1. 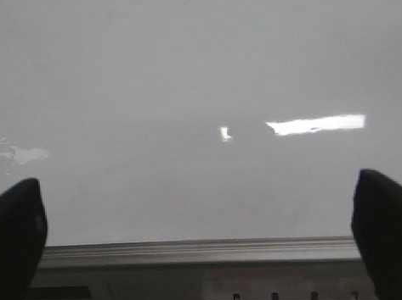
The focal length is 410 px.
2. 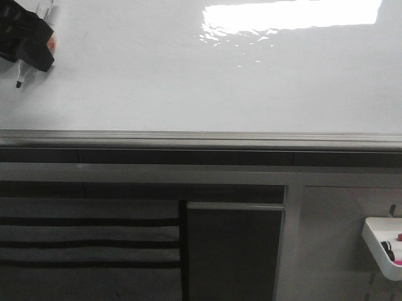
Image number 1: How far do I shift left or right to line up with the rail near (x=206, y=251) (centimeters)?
Right 0.6 centimetres

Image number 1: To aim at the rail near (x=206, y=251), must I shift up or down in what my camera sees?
Down

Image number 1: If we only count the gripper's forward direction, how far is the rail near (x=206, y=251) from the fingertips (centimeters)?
About 17.9 centimetres

